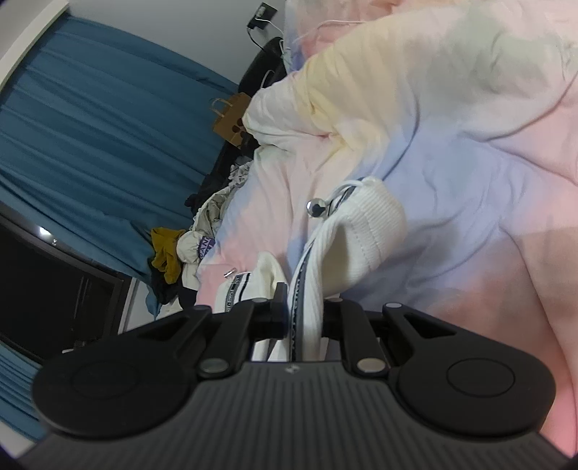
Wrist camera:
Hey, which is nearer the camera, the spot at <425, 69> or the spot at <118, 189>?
spot at <425, 69>
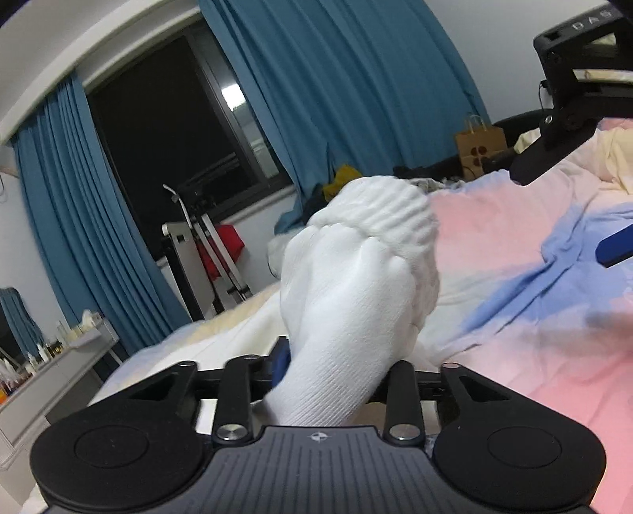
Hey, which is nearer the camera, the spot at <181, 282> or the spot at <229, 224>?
spot at <181, 282>
